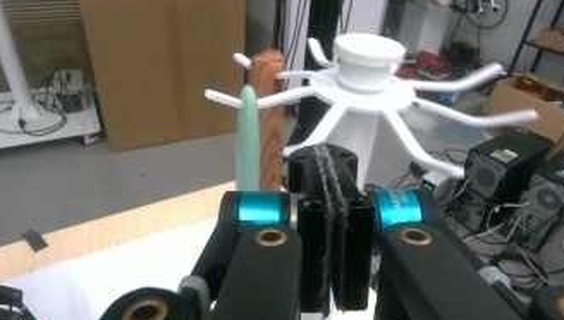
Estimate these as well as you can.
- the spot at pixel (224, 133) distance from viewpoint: 2.1 meters
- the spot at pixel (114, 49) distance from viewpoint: 1.7 meters
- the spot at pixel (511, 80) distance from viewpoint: 2.4 meters
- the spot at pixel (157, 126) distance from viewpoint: 1.9 meters
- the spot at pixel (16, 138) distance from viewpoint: 1.8 meters
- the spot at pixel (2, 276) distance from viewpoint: 0.6 meters
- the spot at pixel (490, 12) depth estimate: 2.9 meters
